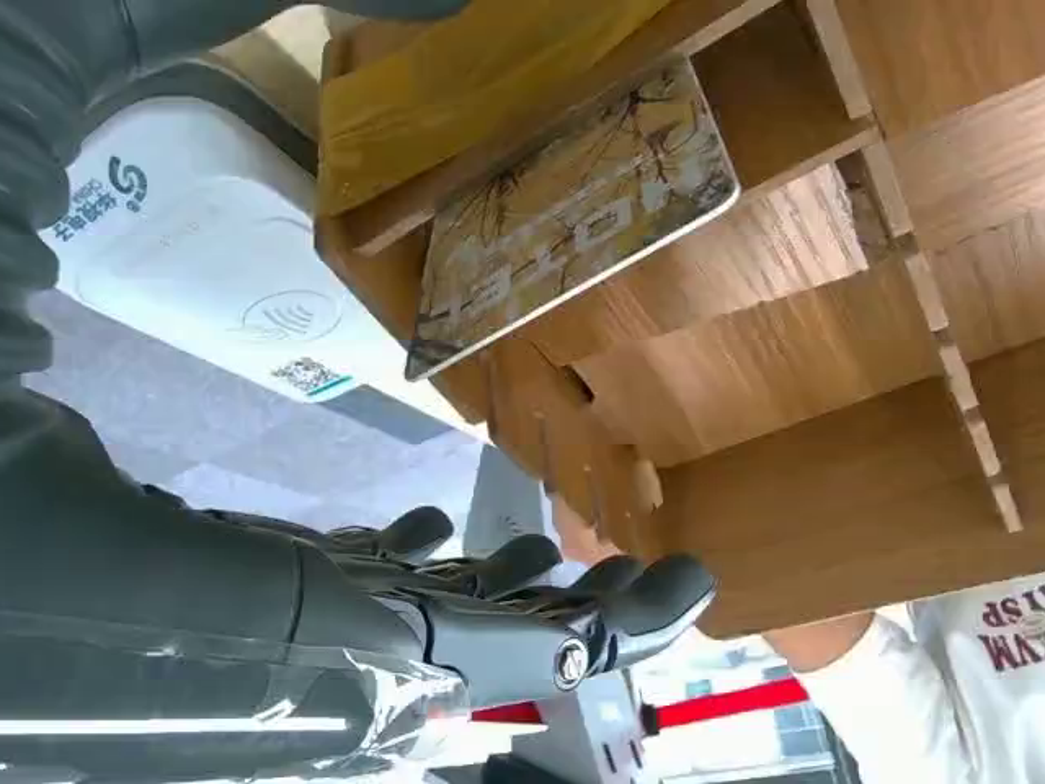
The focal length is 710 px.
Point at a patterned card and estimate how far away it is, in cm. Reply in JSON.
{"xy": [629, 178], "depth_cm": 10.2}
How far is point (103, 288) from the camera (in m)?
0.205
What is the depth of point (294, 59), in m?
0.182
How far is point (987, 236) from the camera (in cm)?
17.3
